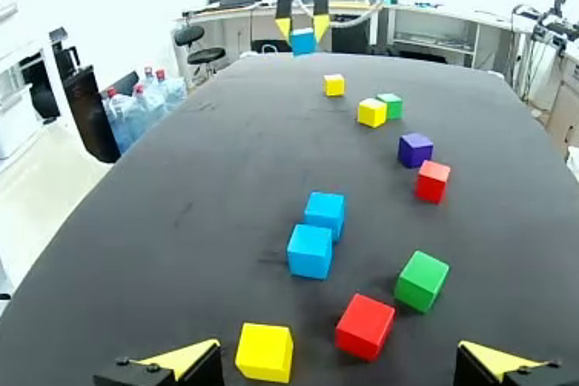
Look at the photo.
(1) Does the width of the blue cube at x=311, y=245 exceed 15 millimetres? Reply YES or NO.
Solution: YES
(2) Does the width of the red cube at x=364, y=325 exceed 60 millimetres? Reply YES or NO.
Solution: NO
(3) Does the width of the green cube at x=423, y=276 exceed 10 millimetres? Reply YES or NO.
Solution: YES
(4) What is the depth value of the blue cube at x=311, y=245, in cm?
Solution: 25.3 centimetres
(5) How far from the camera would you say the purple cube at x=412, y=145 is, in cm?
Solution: 36.3 centimetres
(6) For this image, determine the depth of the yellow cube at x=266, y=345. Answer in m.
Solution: 0.192 metres
